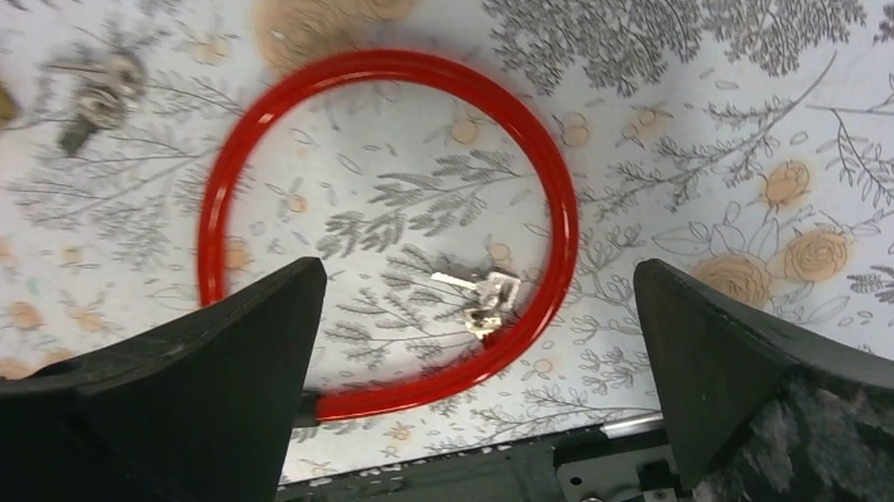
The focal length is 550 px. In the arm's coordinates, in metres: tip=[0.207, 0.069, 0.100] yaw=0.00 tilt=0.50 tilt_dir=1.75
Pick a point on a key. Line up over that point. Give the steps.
Key: at (100, 107)
Spot straight below the gripper: (504, 161)
Offset right in the picture ≈ -0.185 m
Offset up in the picture ≈ 0.022 m
Picture right, in the arm's axes = (cos(yaw), sin(yaw)) = (cos(0.00), sin(0.00)) = (1.000, 0.000)
Picture up, in the arm's axes = (-sin(yaw), cos(yaw)) = (0.000, 1.000)
Move = offset right * picture right + offset up * picture up = -0.185 * (1.000, 0.000) + 0.022 * (0.000, 1.000) = (-0.185, 0.022) m
Goal = tip + move = (0.207, 0.069) + (-0.185, 0.022) = (0.022, 0.091) m
Distance to move = sqrt((-0.185)^2 + 0.022^2) = 0.186 m
Lined up to begin with (within 0.02 m)? 0.186 >= 0.02, so no
